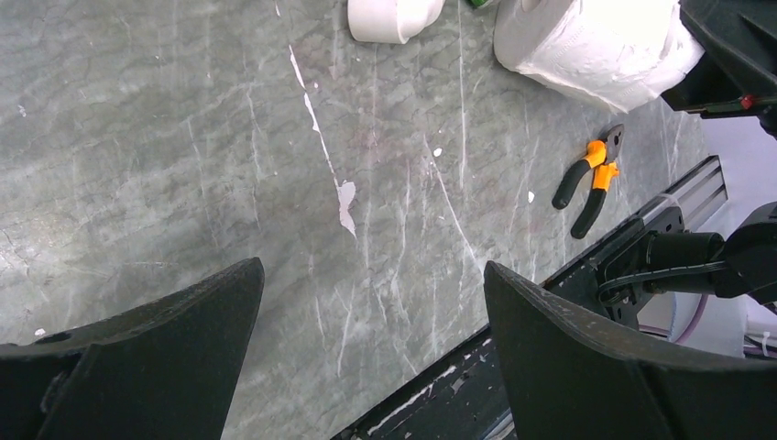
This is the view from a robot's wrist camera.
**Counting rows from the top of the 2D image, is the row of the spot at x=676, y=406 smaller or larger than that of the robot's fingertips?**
larger

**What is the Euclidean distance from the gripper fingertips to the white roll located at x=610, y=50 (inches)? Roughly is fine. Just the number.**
9

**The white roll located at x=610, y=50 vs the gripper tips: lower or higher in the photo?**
higher

